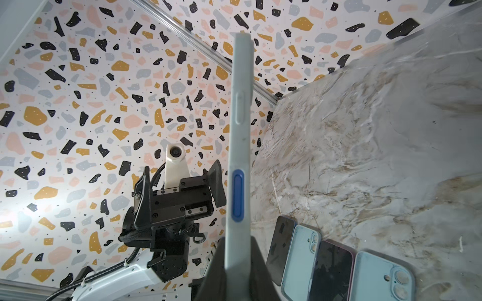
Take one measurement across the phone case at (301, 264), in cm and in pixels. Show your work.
True span: about 6.8 cm
Opposite edges: (286, 261), (314, 267)
Apparent span = sqrt((314 - 286)^2 + (267 - 261)^2) = 29 px
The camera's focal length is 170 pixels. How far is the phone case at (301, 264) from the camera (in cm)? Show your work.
Depth = focal length * true span / apparent span = 170 * 6.8 / 29 = 39.9 cm
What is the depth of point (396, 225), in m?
0.27
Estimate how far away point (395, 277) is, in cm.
25.0
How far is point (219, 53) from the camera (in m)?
0.79
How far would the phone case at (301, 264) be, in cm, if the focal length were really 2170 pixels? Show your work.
Depth = focal length * true span / apparent span = 2170 * 6.8 / 29 = 508.8 cm
